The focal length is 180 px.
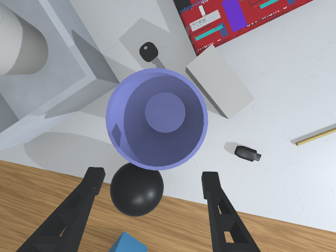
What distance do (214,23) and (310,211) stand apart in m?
0.245

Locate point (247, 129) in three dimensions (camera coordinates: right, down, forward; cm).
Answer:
(9.2, 0.4, 20.9)

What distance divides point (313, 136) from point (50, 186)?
32.3 centimetres

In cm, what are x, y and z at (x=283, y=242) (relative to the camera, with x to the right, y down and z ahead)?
(14.7, 14.8, 22.9)

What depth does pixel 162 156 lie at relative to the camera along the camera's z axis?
0.155m

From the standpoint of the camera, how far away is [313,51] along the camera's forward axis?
0.192 metres

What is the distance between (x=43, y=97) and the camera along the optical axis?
21.8cm

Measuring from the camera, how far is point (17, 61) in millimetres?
172

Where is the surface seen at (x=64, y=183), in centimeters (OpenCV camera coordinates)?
(-13.2, 7.3, 23.8)

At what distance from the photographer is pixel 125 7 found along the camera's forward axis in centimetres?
19.9

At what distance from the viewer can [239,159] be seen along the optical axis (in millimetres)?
215

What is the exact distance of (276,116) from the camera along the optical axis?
0.205 m

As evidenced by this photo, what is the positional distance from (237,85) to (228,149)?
8.0cm

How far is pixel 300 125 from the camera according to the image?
20.4 cm

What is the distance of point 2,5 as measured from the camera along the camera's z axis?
157 mm

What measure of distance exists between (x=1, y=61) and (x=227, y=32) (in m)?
0.206
